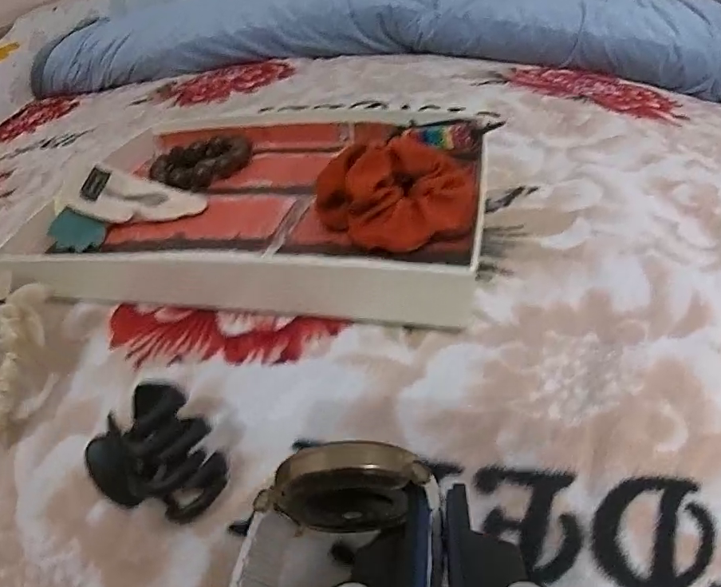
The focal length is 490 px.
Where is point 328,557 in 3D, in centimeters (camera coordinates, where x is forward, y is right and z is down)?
(14.5, -1.3, 8.5)

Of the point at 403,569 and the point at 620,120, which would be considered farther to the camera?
the point at 620,120

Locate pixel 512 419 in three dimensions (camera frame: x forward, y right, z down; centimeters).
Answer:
(18.5, 6.0, 5.0)

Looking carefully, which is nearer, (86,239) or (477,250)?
(477,250)

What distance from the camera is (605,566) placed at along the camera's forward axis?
0.415 ft

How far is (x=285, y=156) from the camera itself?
421mm

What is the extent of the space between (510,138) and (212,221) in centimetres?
28.1

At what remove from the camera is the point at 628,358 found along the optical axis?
0.198m

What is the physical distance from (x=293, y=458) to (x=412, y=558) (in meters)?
0.047

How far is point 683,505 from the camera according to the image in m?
0.136

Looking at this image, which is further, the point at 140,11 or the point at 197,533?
the point at 140,11

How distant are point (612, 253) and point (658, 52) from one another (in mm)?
611

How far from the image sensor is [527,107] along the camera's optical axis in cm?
50.3

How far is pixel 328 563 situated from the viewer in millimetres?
143

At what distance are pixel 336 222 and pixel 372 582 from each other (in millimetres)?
245

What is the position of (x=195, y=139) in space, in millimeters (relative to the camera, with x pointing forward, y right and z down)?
(456, -167, -156)

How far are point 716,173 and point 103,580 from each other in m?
0.534

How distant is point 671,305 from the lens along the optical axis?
0.224 meters

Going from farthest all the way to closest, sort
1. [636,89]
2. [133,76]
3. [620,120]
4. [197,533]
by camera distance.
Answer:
1. [133,76]
2. [636,89]
3. [620,120]
4. [197,533]

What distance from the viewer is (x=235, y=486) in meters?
0.172

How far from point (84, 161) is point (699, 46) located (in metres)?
0.910

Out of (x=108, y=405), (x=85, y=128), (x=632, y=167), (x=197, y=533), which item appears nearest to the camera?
(x=197, y=533)

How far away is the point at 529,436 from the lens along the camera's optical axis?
0.580 feet
